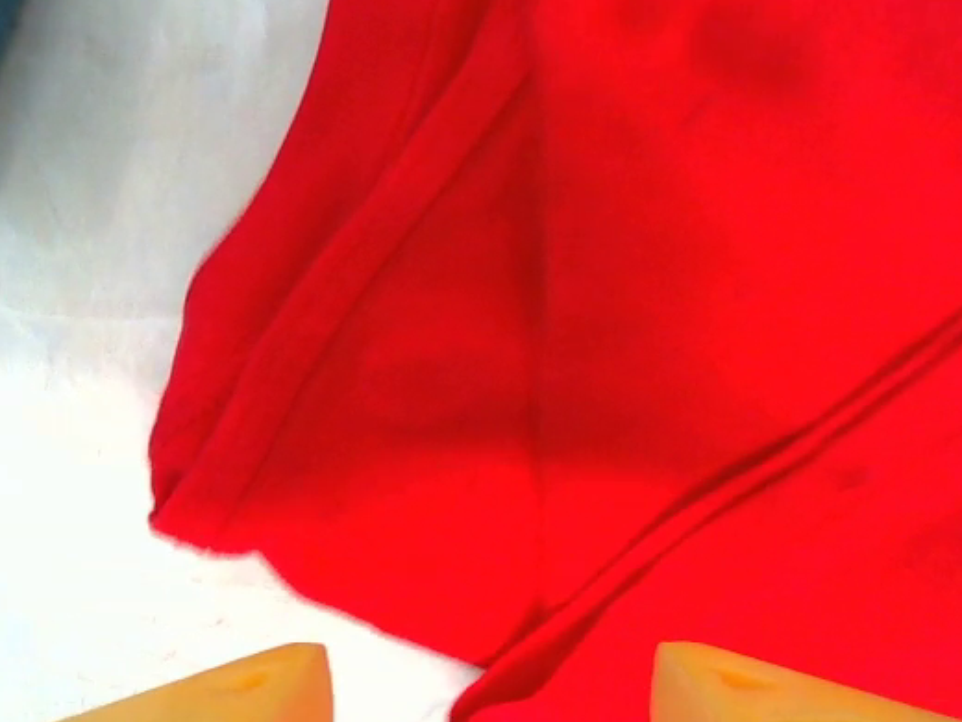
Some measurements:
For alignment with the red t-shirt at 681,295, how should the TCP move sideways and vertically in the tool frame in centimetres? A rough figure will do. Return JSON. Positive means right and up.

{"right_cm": 4, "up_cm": 3}

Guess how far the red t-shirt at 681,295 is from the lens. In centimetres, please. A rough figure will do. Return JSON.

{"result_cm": 13}

